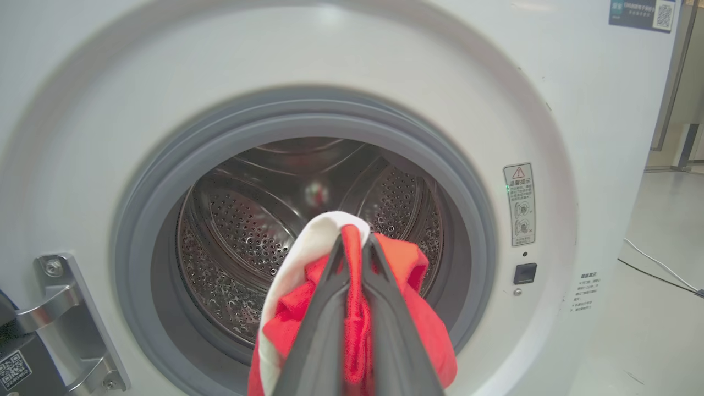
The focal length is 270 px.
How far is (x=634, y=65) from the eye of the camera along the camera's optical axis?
180 millimetres

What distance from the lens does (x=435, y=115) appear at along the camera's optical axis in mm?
195

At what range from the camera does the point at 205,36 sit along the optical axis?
159 millimetres

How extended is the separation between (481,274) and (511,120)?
0.14m

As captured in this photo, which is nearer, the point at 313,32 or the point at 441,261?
the point at 313,32

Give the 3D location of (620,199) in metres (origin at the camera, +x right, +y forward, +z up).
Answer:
(0.233, 0.226, 0.010)

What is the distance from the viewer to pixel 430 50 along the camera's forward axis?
17.7cm

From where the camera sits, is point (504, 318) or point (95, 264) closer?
point (95, 264)

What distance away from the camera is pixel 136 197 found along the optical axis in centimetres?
18.7

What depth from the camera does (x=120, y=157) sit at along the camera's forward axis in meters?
0.17

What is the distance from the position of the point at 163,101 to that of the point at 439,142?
190mm

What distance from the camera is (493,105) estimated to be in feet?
0.65

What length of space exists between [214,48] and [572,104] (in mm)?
249

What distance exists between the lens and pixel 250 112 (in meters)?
0.17

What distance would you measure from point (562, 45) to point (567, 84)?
0.087 feet

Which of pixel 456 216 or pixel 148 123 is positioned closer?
pixel 148 123

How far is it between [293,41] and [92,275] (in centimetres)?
23.0

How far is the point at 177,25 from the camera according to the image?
0.15 metres

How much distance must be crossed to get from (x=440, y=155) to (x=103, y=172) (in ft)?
0.78

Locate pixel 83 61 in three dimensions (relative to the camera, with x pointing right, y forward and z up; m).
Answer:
(-0.158, 0.149, 0.088)

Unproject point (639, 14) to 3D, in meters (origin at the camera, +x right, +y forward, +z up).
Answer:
(0.194, 0.167, 0.133)
